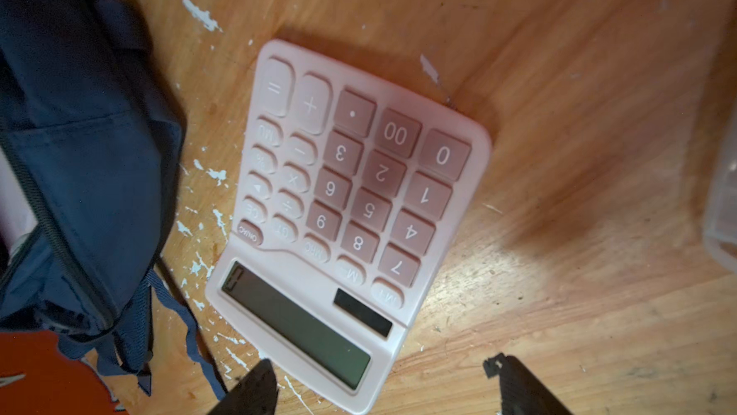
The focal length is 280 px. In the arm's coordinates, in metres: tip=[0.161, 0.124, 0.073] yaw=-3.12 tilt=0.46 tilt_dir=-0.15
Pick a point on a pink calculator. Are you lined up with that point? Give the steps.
Pink calculator: at (363, 163)
Spot straight below the gripper: (422, 298)
Error right in the picture: about -0.033 m
Error up in the picture: about 0.054 m
Picture right, in the arm's axes = (cos(yaw), sin(yaw)) = (cos(-3.12), sin(-3.12)) = (-1.000, -0.022)
Picture up, in the arm's axes = (-sin(yaw), cos(yaw)) = (0.022, -1.000)
Move = error right * picture right + error up * picture up = -0.033 * (-1.000, -0.022) + 0.054 * (0.022, -1.000) = (0.034, -0.053) m
Goal = tip + move = (0.161, 0.124) + (0.034, -0.053) = (0.195, 0.071) m
Distance to move = sqrt(0.034^2 + (-0.053)^2) = 0.063 m
Lined up (within 0.02 m)? 0.063 >= 0.02, so no
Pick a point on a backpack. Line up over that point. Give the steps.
Backpack: at (92, 131)
Spot straight below the gripper: (422, 298)
Error right in the picture: about -0.196 m
Error up in the picture: about 0.059 m
Picture right, in the arm's axes = (cos(yaw), sin(yaw)) = (cos(-3.12), sin(-3.12)) = (-1.000, -0.022)
Picture up, in the arm's axes = (-sin(yaw), cos(yaw)) = (0.022, -1.000)
Move = error right * picture right + error up * picture up = -0.196 * (-1.000, -0.022) + 0.059 * (0.022, -1.000) = (0.197, -0.055) m
Goal = tip + move = (0.161, 0.124) + (0.197, -0.055) = (0.358, 0.069) m
Distance to move = sqrt(0.197^2 + (-0.055)^2) = 0.205 m
Lined up already (within 0.02 m)? 0.205 >= 0.02, so no
